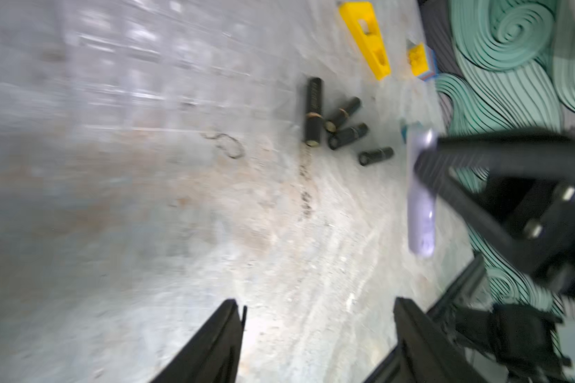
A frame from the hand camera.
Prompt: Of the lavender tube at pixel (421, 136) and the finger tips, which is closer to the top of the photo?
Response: the lavender tube at pixel (421, 136)

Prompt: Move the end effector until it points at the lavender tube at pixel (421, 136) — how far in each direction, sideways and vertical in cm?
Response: 6.1 right, 4.6 up

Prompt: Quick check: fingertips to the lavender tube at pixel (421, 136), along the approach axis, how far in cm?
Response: 7.1

